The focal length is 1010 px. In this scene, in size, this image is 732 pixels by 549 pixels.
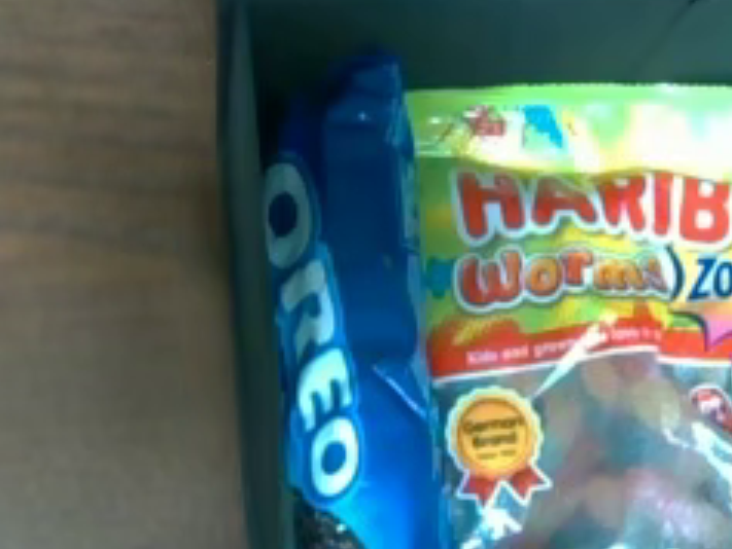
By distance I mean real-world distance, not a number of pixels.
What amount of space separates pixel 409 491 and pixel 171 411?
7.7 centimetres

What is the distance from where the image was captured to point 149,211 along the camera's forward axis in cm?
29.3

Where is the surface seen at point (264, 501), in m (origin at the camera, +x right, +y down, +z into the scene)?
(-0.023, 0.050, 0.228)

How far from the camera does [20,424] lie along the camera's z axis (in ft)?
0.896

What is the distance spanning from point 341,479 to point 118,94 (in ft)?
0.457

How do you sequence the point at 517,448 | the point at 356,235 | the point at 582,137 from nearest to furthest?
the point at 356,235 < the point at 517,448 < the point at 582,137

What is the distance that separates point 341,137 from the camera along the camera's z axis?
10.12 inches

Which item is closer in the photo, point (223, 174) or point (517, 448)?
point (517, 448)

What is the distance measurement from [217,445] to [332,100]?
0.100 meters

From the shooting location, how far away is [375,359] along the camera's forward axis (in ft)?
0.800

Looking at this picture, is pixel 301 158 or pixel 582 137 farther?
pixel 582 137

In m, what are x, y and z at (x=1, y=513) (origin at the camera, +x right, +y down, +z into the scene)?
(-0.095, 0.062, 0.267)

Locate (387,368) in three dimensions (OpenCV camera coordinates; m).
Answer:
(0.005, 0.022, 0.244)

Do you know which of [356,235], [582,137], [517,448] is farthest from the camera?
[582,137]

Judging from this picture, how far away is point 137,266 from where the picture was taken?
289 millimetres

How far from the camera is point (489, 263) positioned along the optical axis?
0.928 ft

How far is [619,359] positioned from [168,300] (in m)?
0.127

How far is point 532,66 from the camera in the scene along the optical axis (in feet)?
0.908

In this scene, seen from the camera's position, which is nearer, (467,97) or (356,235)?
(356,235)

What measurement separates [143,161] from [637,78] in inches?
5.81

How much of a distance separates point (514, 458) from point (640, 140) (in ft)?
0.331

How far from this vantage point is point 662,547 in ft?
0.854

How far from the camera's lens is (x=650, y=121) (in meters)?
0.294
